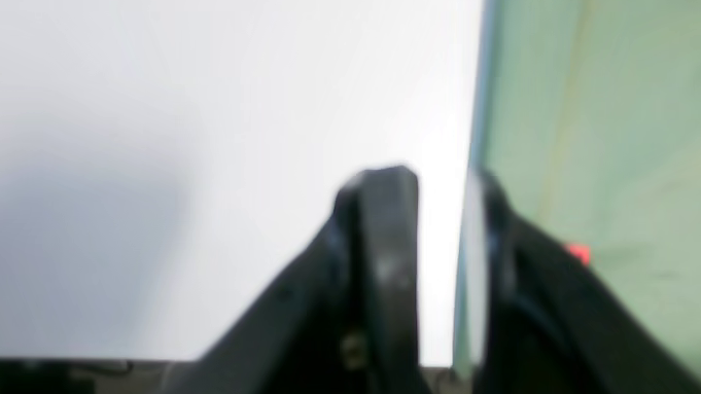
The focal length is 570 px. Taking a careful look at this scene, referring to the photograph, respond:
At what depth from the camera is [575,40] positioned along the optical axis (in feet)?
0.793

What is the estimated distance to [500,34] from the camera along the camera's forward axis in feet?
0.783

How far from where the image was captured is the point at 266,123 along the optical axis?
23.6 cm

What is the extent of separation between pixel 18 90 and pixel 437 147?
15.7 cm

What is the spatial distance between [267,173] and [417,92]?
0.071 meters

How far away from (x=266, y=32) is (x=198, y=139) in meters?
0.050

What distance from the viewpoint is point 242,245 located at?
235 millimetres

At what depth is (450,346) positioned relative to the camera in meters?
0.244

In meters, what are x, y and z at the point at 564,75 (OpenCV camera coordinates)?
(0.094, -0.053, 0.241)

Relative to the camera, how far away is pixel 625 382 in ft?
0.199

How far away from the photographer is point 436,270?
243mm

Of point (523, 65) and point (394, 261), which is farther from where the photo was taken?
point (523, 65)

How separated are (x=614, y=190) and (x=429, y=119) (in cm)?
9.3

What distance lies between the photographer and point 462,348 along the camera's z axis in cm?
24.3

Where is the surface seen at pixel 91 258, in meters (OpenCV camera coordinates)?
(-0.096, 0.024, 0.230)

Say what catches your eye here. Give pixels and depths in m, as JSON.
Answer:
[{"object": "table", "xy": [90, 86], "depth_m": 0.230}]

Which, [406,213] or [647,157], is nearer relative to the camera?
[406,213]

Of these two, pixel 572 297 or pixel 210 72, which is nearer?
pixel 572 297
